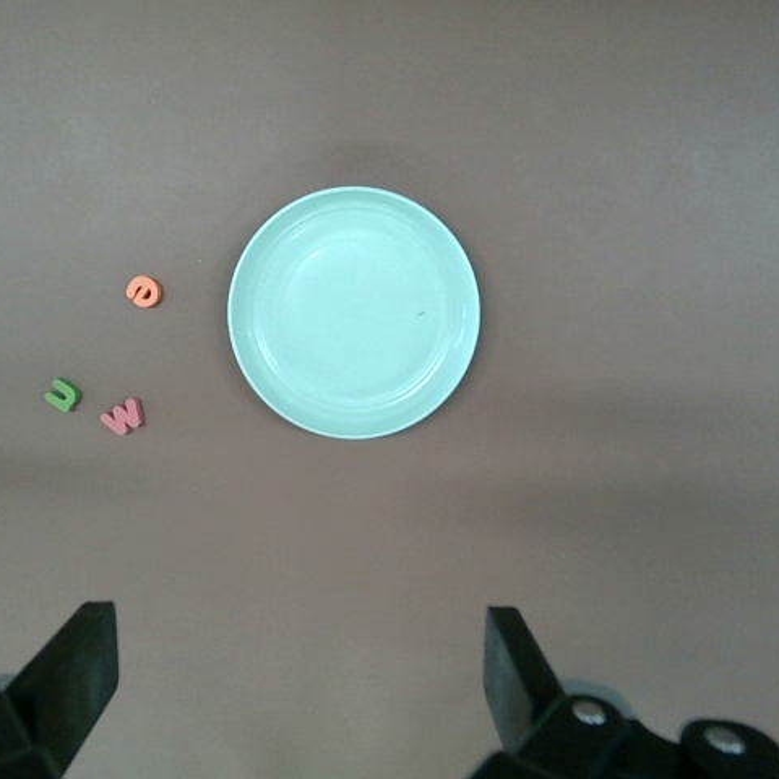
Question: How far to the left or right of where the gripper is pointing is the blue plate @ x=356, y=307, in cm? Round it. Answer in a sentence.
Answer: Centering the tool tip on the blue plate @ x=356, y=307 calls for a sideways translation of 2 cm to the right.

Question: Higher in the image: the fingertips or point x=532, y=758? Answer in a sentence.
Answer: The fingertips are higher in the image.

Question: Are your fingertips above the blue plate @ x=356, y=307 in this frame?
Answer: No.

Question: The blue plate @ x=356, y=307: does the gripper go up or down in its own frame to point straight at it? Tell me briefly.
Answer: The gripper should go up.

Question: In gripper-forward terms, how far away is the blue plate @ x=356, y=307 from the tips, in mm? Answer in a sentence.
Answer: Along the tool axis, the blue plate @ x=356, y=307 sits beyond the tool tip by 362 mm.

